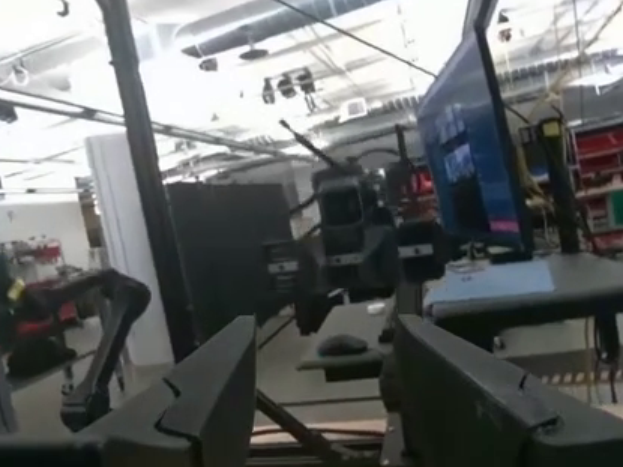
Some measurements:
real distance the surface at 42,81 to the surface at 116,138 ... 0.76 m
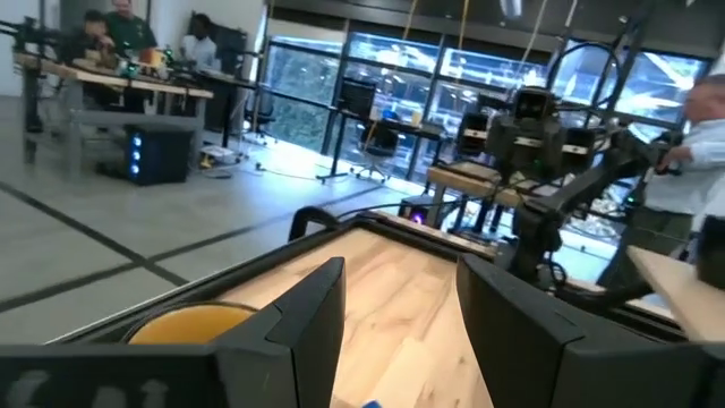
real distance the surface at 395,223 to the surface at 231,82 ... 3.84 m
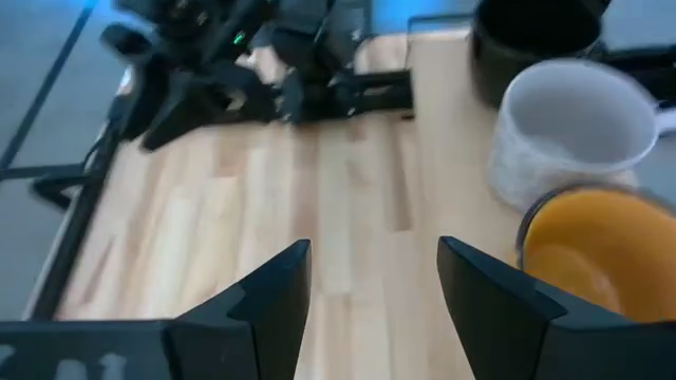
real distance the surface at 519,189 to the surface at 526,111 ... 0.07 m
